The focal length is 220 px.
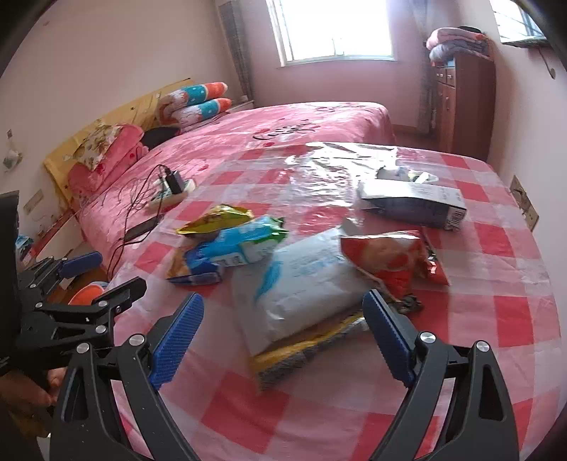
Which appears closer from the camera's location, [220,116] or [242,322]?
[242,322]

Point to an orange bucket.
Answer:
(87, 294)

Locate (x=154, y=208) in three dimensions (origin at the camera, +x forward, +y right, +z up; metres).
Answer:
(0.635, -0.440, 0.088)

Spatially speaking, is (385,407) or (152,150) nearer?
(385,407)

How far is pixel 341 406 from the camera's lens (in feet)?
0.371

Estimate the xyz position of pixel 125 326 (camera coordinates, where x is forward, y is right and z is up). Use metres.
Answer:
(0.191, -0.189, -0.108)

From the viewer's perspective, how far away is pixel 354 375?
12.9 cm

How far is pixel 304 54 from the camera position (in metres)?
2.036

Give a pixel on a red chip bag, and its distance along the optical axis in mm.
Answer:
(390,259), 151 mm

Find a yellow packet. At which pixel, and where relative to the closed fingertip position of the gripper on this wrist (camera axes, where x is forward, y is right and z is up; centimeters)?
(301, 351), offset (0.4, 1.0, -4.3)

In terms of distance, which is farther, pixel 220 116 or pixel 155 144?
pixel 220 116

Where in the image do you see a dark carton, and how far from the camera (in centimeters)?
[411,202], 21.5 centimeters

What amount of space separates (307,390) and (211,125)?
1926mm

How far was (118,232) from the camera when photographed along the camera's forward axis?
1.885 feet

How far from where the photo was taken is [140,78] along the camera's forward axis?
1456mm

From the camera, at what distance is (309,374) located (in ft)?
0.448

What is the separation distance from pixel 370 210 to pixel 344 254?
102 millimetres

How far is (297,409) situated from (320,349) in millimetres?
49

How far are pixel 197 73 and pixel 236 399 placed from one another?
9.990ft

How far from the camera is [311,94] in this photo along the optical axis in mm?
2287

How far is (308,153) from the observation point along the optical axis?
0.426 metres
